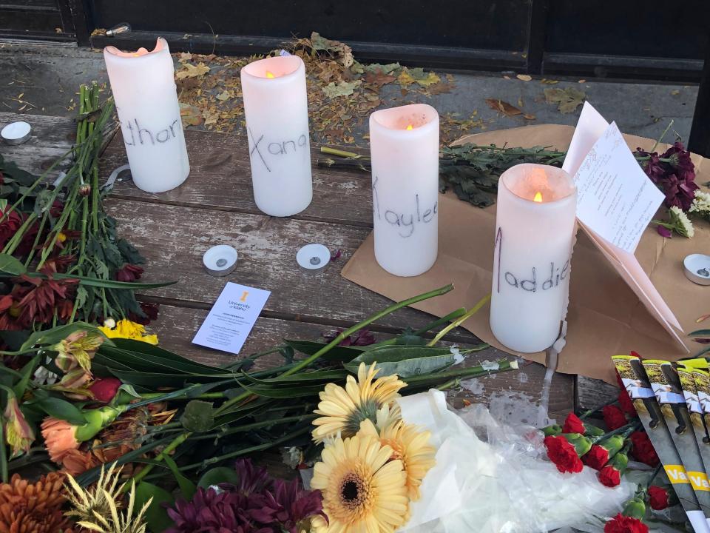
Q1. How far does the camera sit from the candle with name maddie @ (532, 255), in m?
A1. 0.987

Q2. Give the depth of point (246, 280) relative to the camera. Measure in m.
A2. 1.150

Q3. Camera distance of point (315, 317), in m?
A3. 1.100

Q4. What depth would a depth sensor at the camera report for the white handwritten card @ (615, 204), in m?
A4. 1.059

Q5. Distance of the candle with name maddie @ (532, 255) relative to the white handwritten card @ (615, 204), in m?
A5. 0.131

